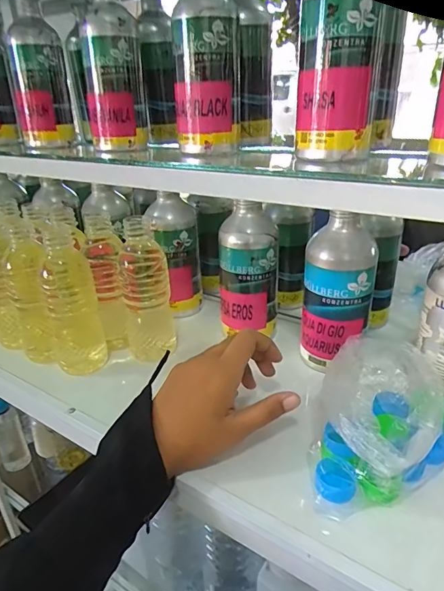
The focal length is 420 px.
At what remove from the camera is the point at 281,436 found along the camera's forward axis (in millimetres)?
387

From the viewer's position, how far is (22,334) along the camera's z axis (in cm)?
49.8

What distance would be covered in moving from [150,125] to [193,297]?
24.8cm

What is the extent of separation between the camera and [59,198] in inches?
25.14

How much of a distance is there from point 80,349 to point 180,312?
0.156 m

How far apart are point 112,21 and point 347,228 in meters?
0.361

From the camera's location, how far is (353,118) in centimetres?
38.5

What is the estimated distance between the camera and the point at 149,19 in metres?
0.538

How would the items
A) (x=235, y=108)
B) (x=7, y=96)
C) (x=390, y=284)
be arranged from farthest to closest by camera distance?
(x=7, y=96), (x=390, y=284), (x=235, y=108)

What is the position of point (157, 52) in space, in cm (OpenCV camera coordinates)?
(-8.6, -32.4, 55.6)

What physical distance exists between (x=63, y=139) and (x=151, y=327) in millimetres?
318

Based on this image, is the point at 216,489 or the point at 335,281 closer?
the point at 216,489

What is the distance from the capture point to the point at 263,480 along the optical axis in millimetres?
347

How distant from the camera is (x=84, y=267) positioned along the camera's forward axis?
17.34 inches

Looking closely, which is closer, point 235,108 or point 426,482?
point 426,482

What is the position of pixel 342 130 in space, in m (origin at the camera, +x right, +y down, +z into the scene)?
(0.110, -0.151, 0.381)

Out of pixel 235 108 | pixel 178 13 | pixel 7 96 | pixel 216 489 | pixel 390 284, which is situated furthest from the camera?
pixel 7 96

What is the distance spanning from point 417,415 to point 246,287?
236mm

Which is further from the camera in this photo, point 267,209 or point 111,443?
point 267,209

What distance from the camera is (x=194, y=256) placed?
0.573 m

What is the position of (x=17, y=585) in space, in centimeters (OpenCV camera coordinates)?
(-14.5, 20.7, 29.4)

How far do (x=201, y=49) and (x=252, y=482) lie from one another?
41.9 centimetres

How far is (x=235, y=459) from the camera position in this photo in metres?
0.367
